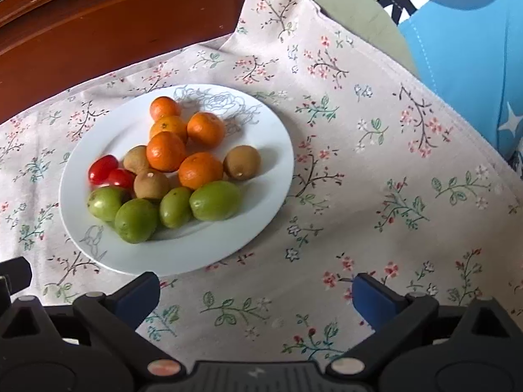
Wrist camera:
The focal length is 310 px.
[request] Do you know how wide the green fruit @ <216, 201> is? [inches] Return JSON.
[reply] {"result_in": 1.4}
[request] camera to the white plate @ <197, 245> distance pls
[inches] Return JSON.
[reply] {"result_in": 8.4}
